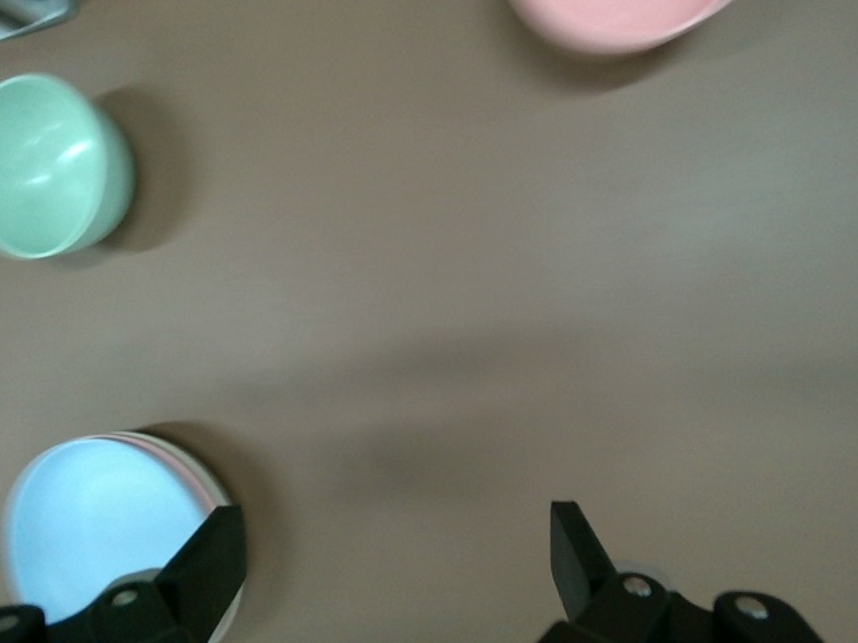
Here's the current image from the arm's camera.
The hand-frame displacement from the fingertips to the pale pink plate seen at [582, 26] is 10.3cm right, 22.1cm up and 17.2cm forward.
In the pointing direction, the distance still to close between the jaws and the mint-green bowl seen at [67, 166] is 26.6cm.
Measured sideways from the fingers, the position of the mint-green bowl seen at [67, 166] is 27.6cm left.
In the wrist camera image, pointing straight at the mint-green bowl seen at [67, 166] requires the gripper to move up.
